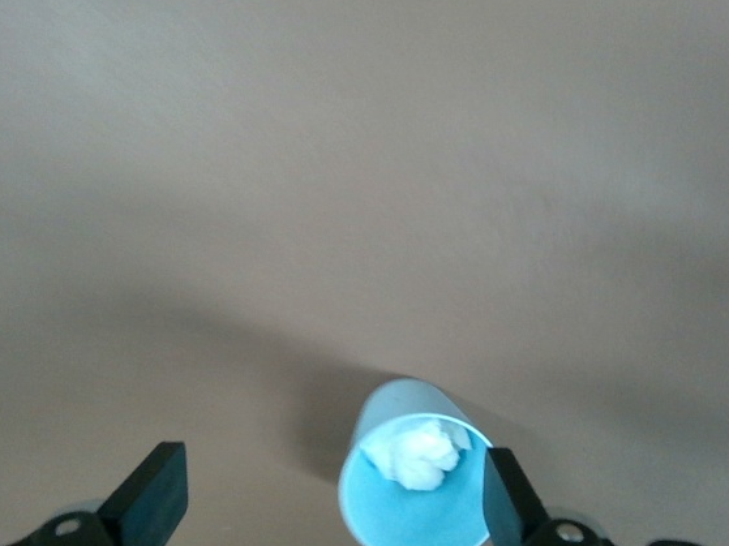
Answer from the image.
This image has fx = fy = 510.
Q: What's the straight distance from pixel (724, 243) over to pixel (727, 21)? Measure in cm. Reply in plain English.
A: approx 12.4 centimetres
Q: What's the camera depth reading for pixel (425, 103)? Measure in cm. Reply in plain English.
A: Maybe 28.4 centimetres.
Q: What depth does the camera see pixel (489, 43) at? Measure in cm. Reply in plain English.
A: It's roughly 28.1 centimetres from the lens.
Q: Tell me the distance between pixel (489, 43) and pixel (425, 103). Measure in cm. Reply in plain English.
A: About 4.8 centimetres, straight-line.
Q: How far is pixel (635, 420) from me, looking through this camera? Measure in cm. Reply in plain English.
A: I'd estimate 30.7 centimetres.
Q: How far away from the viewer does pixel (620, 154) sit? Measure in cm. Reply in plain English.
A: Around 28.9 centimetres.
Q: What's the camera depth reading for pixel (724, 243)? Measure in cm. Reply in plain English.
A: I'd say 29.6 centimetres.
